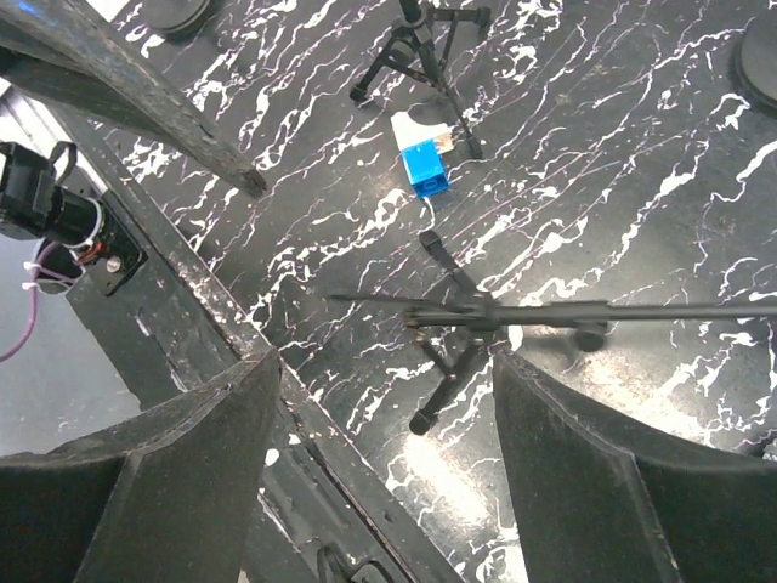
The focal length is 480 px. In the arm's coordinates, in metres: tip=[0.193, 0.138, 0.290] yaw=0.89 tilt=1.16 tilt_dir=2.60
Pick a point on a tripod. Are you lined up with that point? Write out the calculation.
Tripod: pixel (410, 41)
Going straight down, the gripper lands at: (483, 403)
Offset right in the picture ≈ -0.036 m
Offset up in the picture ≈ 0.298 m
Picture right, in the arm's axes = (cos(yaw), sin(yaw)) = (cos(0.89), sin(0.89)) = (0.629, 0.777)
Picture up, in the arm's axes = (-sin(yaw), cos(yaw)) = (-0.777, 0.629)
Move = offset right × picture right + offset up × picture up = -0.036 × (0.629, 0.777) + 0.298 × (-0.777, 0.629) = (-0.254, 0.159) m
New position = tip + move = (0.193, 0.138) + (-0.254, 0.159) = (-0.061, 0.297) m
Length of the move = √((-0.254)² + 0.159²) = 0.300 m
Lined up (within 0.02 m)? 0.300 ≥ 0.02, so no
